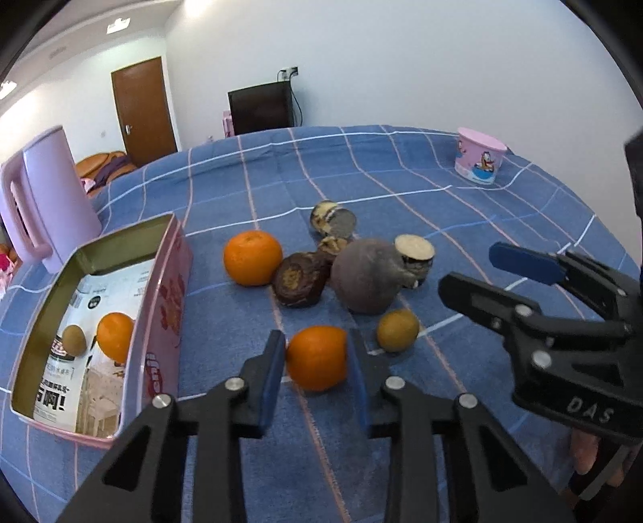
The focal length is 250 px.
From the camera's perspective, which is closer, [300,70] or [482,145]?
[482,145]

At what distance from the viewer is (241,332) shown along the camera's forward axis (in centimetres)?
15.5

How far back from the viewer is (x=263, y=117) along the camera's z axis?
1.48 metres

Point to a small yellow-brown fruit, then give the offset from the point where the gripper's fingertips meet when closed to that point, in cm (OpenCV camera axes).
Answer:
[398, 330], offset (4.7, -0.4, 0.0)

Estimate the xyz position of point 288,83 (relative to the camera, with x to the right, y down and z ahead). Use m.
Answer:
(-0.162, -1.197, 1.190)

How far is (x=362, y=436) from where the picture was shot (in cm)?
10.3

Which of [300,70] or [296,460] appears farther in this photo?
[300,70]

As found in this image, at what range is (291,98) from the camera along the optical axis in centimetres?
135.3

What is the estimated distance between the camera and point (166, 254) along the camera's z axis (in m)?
0.16

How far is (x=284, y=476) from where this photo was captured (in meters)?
0.09

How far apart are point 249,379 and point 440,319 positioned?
0.435 ft

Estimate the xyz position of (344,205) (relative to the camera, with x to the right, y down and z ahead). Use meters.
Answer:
(0.034, -0.079, 0.273)

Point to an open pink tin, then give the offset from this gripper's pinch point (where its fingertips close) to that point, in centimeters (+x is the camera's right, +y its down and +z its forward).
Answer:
(167,302), offset (-9.9, -1.6, 1.4)

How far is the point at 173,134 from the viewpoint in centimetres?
312.9

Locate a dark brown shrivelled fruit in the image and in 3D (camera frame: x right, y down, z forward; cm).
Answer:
(299,280), at (-1.0, 0.3, 16.0)

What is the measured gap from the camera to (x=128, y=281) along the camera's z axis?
19.5 cm

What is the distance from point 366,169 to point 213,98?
268.3 centimetres

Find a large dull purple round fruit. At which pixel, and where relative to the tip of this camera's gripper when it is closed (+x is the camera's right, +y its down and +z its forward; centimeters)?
(368, 276), offset (3.0, -3.4, 0.5)

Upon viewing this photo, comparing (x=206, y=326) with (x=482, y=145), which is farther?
(x=482, y=145)

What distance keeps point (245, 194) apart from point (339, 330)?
0.840 ft

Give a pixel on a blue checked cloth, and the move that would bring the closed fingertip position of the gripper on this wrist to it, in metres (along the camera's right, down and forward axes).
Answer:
(402, 169), offset (0.147, -0.211, 0.236)

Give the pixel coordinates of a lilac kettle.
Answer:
[52,197]

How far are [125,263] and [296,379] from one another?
0.23 metres
